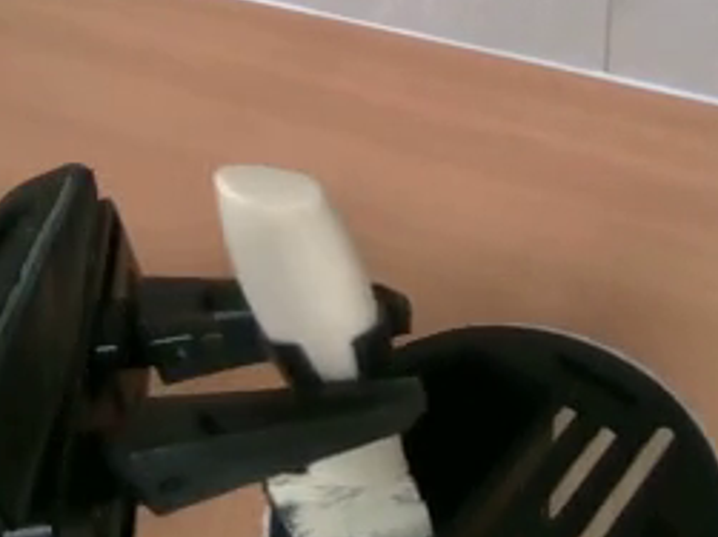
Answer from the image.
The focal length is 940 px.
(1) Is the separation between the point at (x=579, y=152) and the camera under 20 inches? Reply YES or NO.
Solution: NO
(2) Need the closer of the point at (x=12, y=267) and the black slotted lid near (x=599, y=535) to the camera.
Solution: the point at (x=12, y=267)
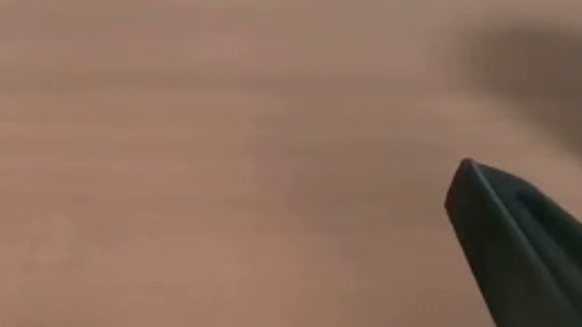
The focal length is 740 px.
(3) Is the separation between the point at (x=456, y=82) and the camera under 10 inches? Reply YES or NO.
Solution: NO
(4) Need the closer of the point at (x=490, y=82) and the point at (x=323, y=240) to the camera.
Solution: the point at (x=323, y=240)
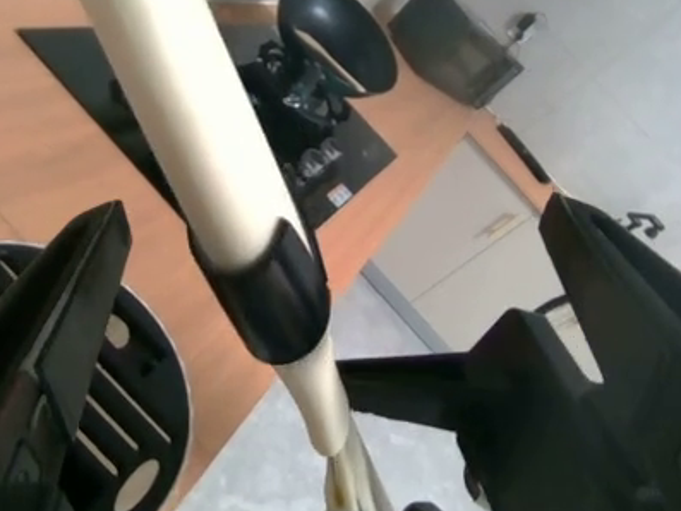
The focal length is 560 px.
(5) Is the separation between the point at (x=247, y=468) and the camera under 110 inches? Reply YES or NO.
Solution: YES
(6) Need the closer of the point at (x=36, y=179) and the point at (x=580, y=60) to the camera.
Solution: the point at (x=36, y=179)
